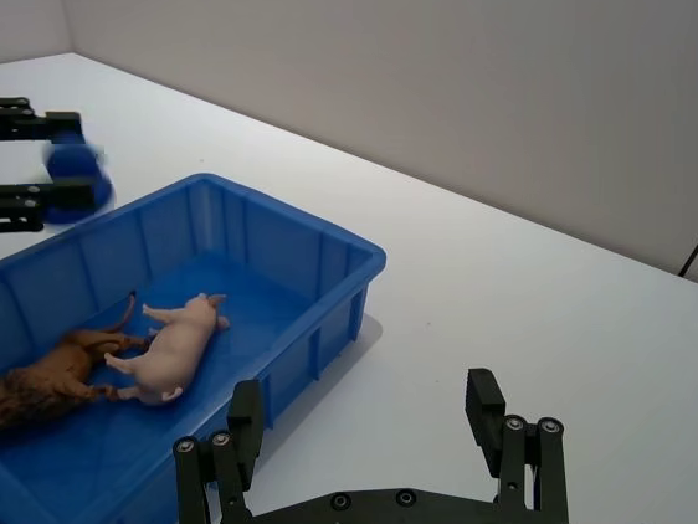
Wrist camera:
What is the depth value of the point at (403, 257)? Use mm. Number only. 455
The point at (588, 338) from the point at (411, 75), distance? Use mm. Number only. 331
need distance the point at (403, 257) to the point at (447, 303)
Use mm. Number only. 69
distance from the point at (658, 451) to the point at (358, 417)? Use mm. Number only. 195
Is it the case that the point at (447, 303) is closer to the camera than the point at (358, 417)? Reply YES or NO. NO
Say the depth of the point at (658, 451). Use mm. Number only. 311
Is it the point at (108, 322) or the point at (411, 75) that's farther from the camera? point at (411, 75)
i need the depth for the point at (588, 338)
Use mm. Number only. 390
